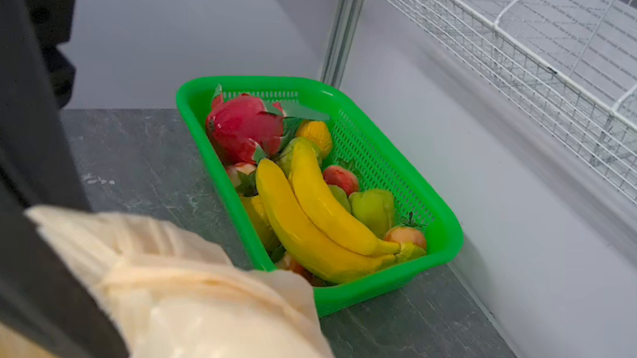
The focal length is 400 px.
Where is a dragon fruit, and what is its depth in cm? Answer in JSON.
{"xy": [242, 128], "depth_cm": 51.6}
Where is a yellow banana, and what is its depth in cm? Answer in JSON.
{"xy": [340, 226], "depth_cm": 41.4}
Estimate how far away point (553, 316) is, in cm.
49.1
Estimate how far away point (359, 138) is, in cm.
60.4
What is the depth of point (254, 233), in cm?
38.6
